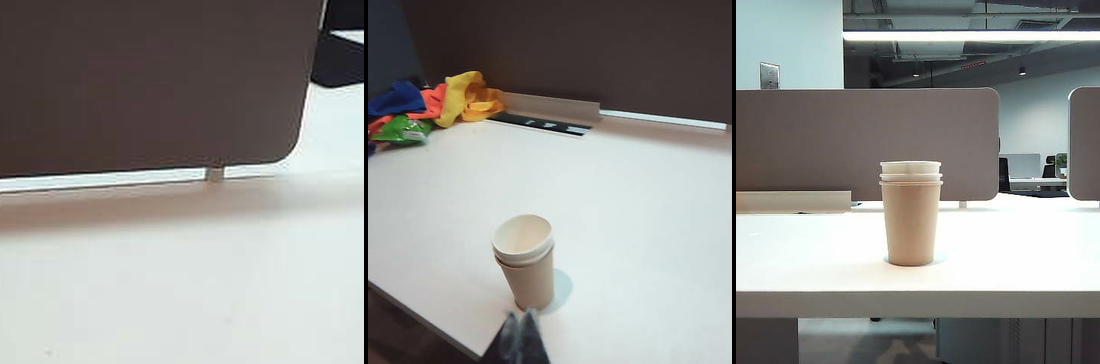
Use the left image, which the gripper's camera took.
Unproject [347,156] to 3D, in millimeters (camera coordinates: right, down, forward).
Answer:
(223, -33, 1133)

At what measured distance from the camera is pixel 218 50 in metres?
0.93

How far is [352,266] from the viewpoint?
2.760 feet

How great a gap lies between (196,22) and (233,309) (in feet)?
1.10

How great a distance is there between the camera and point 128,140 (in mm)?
943

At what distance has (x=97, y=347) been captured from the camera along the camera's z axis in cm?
66.5

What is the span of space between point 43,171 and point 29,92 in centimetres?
9.5

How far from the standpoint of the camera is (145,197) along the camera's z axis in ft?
3.11

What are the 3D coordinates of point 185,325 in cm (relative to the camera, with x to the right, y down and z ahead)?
(0.4, 12.6, 70.7)

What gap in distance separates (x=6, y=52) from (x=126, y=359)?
365mm

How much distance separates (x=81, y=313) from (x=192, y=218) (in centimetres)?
24.0

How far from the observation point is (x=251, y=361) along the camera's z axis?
667 mm

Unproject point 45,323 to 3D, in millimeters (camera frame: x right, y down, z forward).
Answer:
(-118, 122, 689)

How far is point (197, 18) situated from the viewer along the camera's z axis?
0.91m

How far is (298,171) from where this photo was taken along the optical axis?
3.507ft

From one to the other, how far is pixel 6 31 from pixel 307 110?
599 millimetres

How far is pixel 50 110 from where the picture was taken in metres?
0.89
